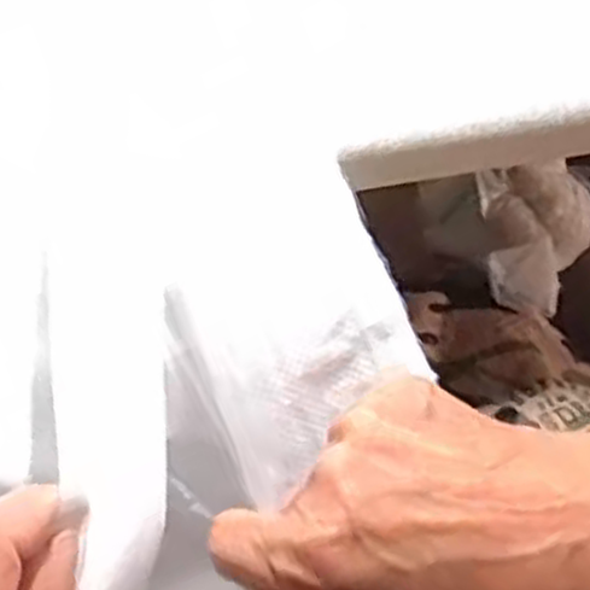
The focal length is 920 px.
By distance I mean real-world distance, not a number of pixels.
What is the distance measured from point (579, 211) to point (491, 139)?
0.20 metres

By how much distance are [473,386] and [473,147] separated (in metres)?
0.19

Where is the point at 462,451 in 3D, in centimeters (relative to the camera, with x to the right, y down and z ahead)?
(4.8, 4.4, 26.7)

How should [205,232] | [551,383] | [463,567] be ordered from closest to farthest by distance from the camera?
1. [463,567]
2. [205,232]
3. [551,383]

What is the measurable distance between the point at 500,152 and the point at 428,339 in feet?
0.61

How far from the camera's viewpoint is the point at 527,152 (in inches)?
14.44

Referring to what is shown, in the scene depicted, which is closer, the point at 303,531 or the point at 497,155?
the point at 303,531

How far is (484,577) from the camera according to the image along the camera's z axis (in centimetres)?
24.8

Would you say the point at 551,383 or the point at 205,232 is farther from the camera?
the point at 551,383

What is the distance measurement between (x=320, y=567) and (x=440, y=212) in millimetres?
395

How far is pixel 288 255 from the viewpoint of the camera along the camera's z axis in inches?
13.31

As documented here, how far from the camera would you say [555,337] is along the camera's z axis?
548mm

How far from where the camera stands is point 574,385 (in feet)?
1.65

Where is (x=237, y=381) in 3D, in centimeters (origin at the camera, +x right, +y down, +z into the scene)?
(-2.0, 3.0, 32.4)

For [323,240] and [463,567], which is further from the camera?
[323,240]

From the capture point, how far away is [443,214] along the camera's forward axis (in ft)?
2.00

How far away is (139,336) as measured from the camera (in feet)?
1.05

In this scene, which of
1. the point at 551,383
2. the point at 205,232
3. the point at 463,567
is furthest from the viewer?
the point at 551,383

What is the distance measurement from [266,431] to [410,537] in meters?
0.09

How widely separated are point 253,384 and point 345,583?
9.8 centimetres

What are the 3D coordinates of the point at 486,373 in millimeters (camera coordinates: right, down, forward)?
(106, 43, 516)

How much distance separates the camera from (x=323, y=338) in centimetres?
34.2

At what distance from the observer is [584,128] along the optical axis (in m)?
0.37
